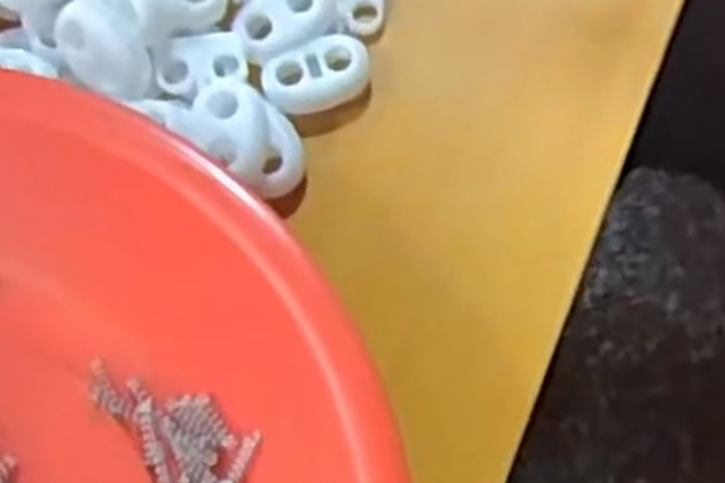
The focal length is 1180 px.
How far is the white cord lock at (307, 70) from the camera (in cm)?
24.1
